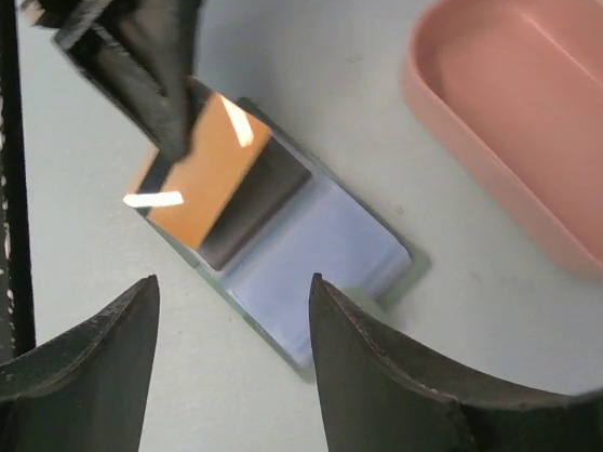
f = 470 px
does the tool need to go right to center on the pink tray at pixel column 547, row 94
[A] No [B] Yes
B
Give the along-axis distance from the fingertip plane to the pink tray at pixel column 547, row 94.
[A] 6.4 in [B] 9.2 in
A
